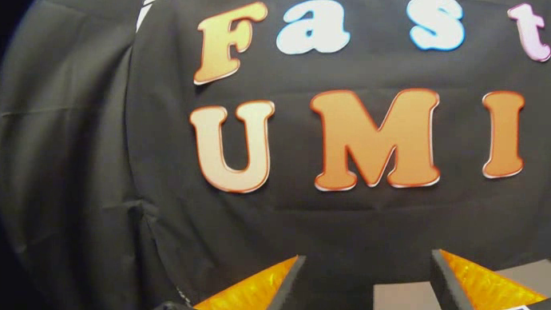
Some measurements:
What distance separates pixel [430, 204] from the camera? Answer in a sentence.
In this image, the depth of pixel [430, 204] is roughly 642 millimetres.
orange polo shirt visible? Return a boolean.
False
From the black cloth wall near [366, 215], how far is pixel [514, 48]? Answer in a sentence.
The real-world distance between the black cloth wall near [366, 215] and pixel [514, 48] is approximately 842 millimetres.
